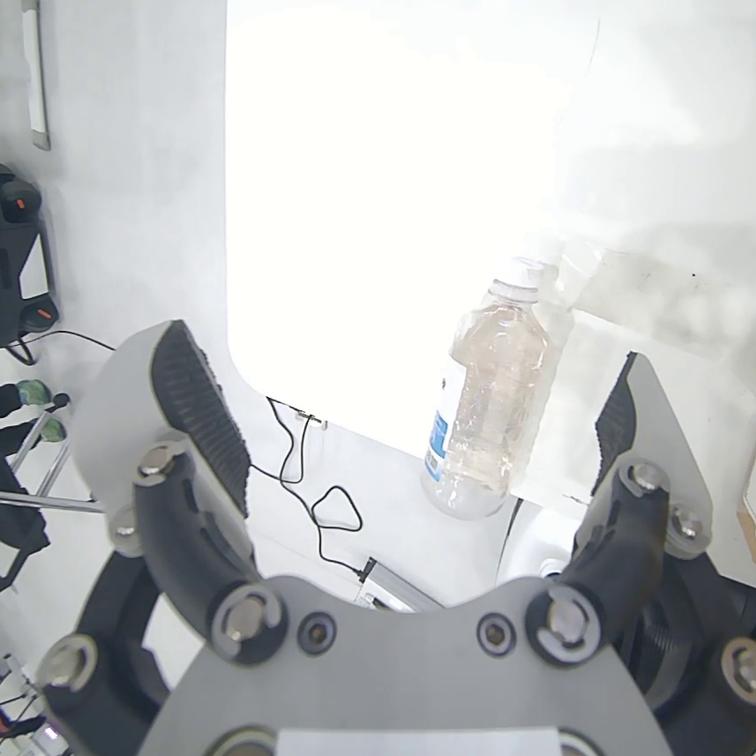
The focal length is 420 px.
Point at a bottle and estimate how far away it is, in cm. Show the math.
Position in the image: (482, 434)
Endpoints: (463, 519), (522, 258)
Size in pixels = √((522 − 463)² + (519 − 258)²) = 268 px
Actual size ≈ 18.5 cm
Distance from the camera = focal length × actual size ÷ size in pixels = 420 × 18.5 ÷ 268 = 29.0 cm
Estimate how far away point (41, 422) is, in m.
1.63
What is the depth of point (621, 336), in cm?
27.5
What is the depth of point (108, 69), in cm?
117.2
